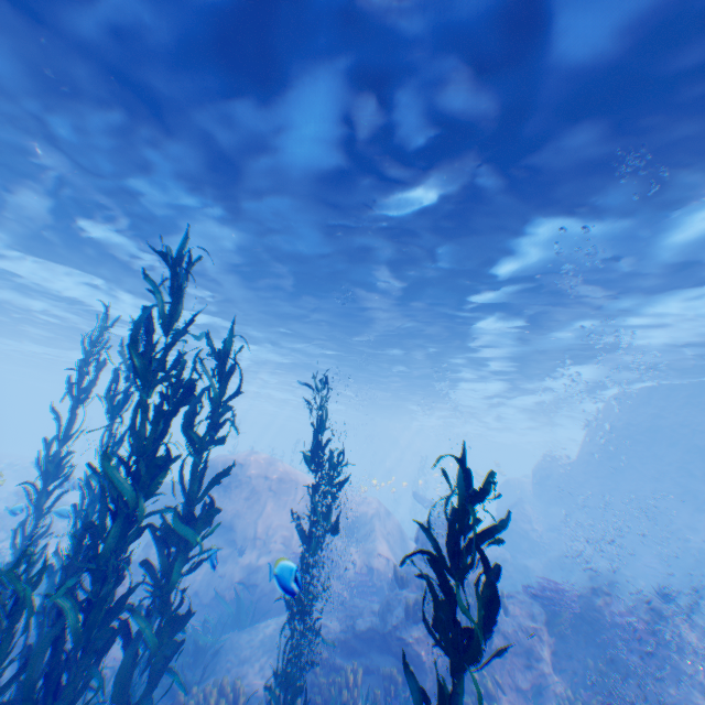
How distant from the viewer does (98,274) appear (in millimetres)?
16891

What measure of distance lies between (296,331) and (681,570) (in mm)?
23805

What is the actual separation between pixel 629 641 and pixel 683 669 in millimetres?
1387

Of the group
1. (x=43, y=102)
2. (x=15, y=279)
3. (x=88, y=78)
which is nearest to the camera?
(x=88, y=78)

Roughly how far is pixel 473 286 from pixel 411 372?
44.7 ft

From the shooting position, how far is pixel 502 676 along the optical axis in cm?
880

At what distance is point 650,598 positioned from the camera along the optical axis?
10102mm

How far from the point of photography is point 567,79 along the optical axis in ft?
20.2

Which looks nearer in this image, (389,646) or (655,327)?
(389,646)

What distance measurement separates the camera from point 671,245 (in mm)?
9711

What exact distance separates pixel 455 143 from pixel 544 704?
13.3 metres

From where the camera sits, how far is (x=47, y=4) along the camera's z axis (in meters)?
6.14

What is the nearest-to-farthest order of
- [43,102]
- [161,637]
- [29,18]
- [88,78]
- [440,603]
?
[440,603], [161,637], [29,18], [88,78], [43,102]

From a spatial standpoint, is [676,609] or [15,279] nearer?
[676,609]

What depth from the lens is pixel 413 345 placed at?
20406mm

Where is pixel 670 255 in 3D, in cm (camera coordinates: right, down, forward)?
(910, -279, 1009)

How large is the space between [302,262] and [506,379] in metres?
17.7

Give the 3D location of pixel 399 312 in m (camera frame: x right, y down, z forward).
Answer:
(2.17, -1.86, 16.33)

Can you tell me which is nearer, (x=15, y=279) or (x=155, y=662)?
(x=155, y=662)

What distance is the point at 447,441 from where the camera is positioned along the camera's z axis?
76.3 metres

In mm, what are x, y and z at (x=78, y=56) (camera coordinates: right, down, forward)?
(-5387, -5821, 6938)

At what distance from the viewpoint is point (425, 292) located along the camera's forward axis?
1417 cm

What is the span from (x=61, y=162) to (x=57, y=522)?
18965mm
